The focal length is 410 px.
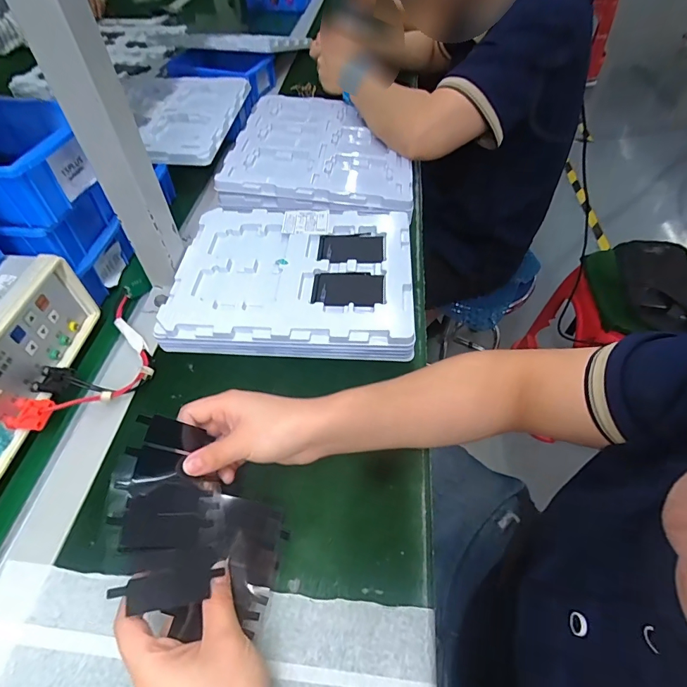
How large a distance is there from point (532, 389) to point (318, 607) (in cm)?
24.7

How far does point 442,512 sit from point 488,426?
285 mm

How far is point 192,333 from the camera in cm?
43.8

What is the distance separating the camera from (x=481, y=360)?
374mm

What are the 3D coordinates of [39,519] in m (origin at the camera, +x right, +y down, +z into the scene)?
(-0.258, 0.149, 0.348)

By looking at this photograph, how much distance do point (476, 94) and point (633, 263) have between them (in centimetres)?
57.3

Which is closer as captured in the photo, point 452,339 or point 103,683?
point 103,683

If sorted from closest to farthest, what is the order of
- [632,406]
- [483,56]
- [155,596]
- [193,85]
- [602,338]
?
[155,596] → [632,406] → [483,56] → [193,85] → [602,338]

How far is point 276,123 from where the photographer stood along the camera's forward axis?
27.27 inches

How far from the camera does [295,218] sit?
54.7 centimetres

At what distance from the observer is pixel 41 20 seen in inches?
11.71

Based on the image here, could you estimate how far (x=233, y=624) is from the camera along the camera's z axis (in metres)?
0.261

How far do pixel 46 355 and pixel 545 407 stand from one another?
0.475 m

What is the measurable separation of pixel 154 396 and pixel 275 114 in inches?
21.39

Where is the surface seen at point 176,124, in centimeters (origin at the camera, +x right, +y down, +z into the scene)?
(-26.4, -34.6, 64.6)

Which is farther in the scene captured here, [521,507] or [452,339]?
[452,339]

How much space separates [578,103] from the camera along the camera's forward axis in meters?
0.656

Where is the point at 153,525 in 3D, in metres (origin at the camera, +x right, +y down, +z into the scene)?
(-0.130, 0.125, 0.280)

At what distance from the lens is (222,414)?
0.326m

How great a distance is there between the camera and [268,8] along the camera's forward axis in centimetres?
123.0

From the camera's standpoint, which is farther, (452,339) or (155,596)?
(452,339)

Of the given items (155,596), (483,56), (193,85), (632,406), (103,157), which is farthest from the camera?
(193,85)

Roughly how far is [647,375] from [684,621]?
6.12 inches
